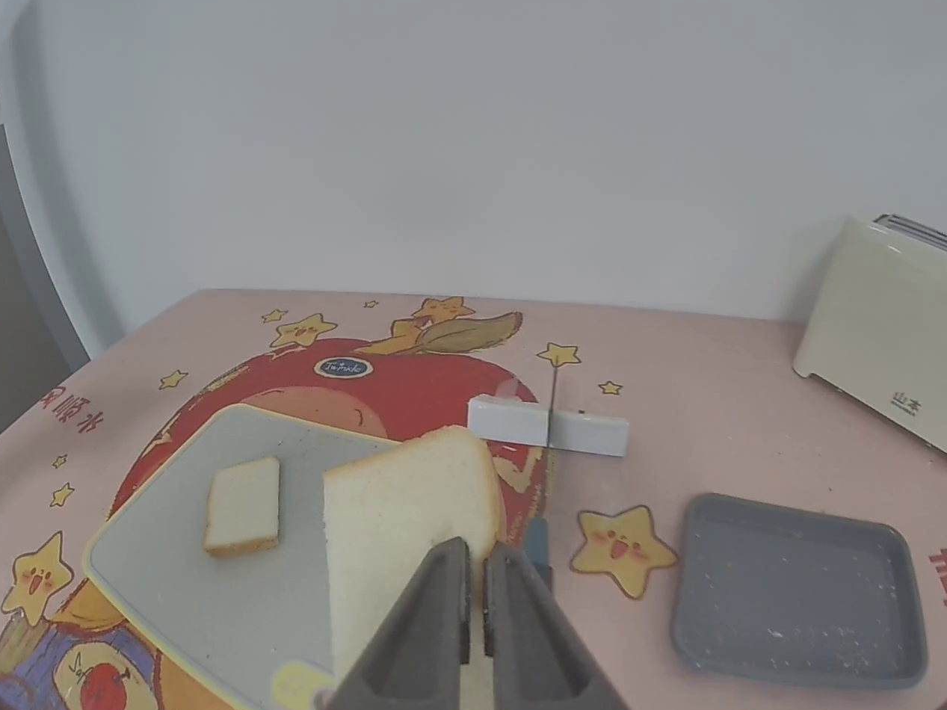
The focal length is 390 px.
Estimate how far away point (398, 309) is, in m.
0.487
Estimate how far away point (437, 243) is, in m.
0.469
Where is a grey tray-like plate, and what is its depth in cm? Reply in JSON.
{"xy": [787, 595], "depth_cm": 15.6}
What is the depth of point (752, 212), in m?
0.352
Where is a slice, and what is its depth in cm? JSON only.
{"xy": [244, 503], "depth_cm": 22.8}
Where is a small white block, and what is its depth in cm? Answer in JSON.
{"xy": [498, 419], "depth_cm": 28.1}
